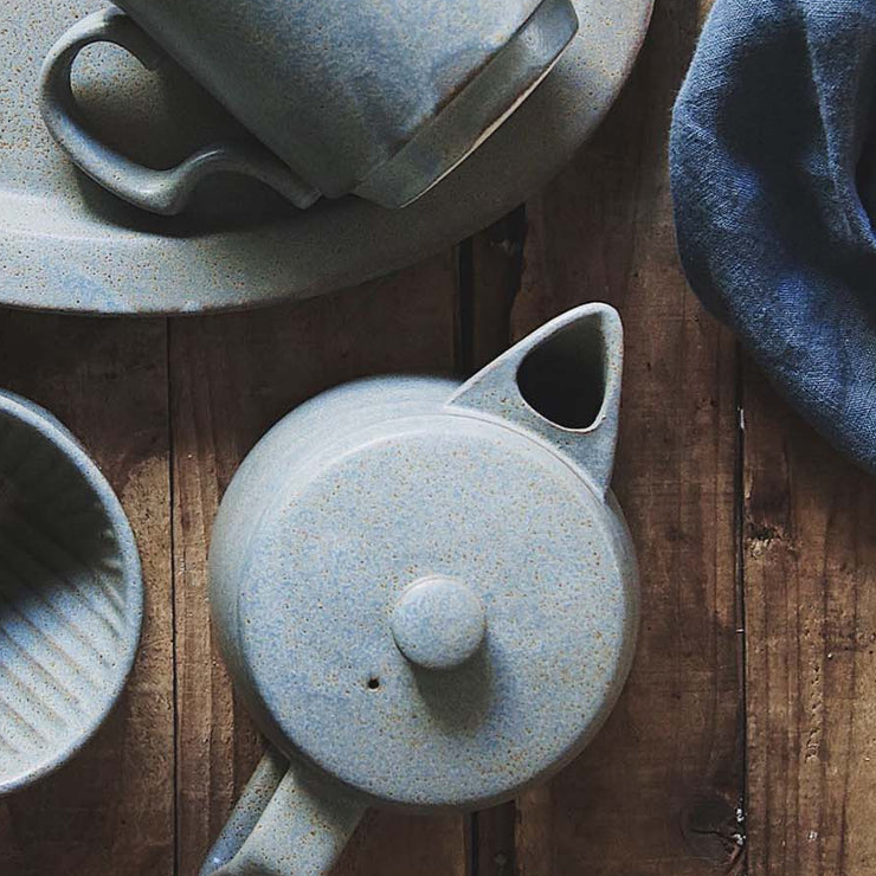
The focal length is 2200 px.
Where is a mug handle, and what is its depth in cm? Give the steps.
Pixel: (123, 168)
Opposite edges: (44, 65), (306, 207)
Apparent size = sqrt((306 - 44)**2 + (207 - 65)**2) = 298 px
Real size ~ 7.9 cm
Distance = focal length * real size / apparent size = 2200 * 7.9 / 298 = 58.3 cm
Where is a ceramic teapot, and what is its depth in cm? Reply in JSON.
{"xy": [420, 601], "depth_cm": 53.8}
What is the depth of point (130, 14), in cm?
55.9
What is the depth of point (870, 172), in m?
0.595
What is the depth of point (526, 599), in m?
0.550
